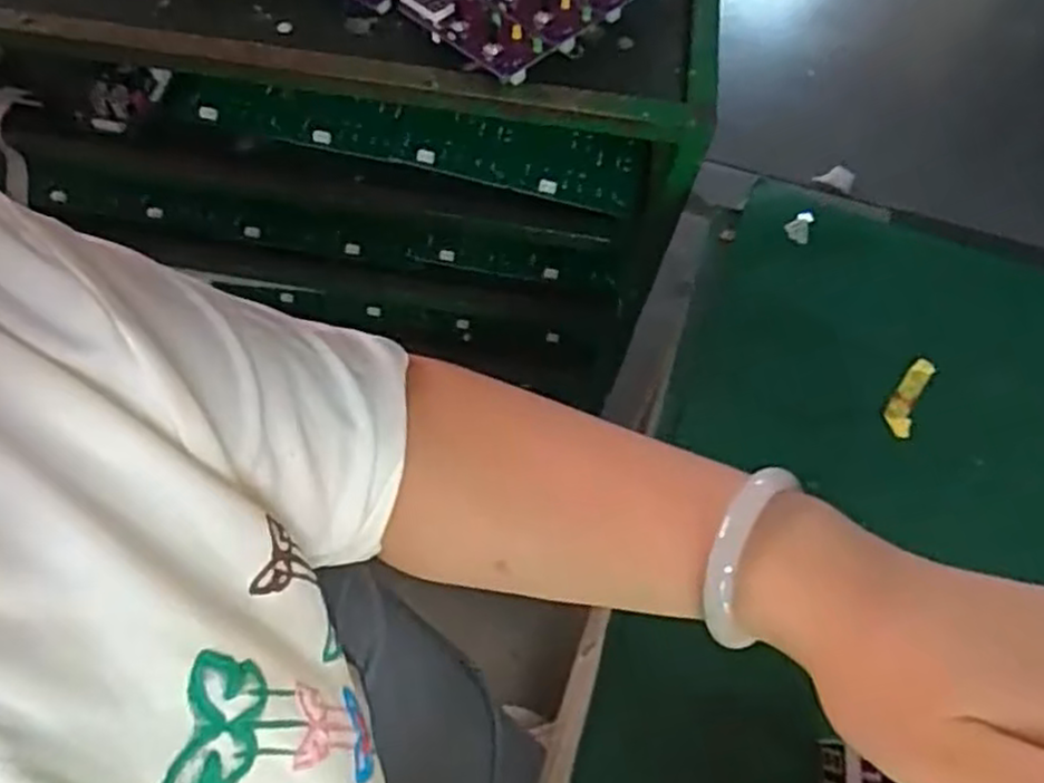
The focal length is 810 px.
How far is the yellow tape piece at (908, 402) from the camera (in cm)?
45.5
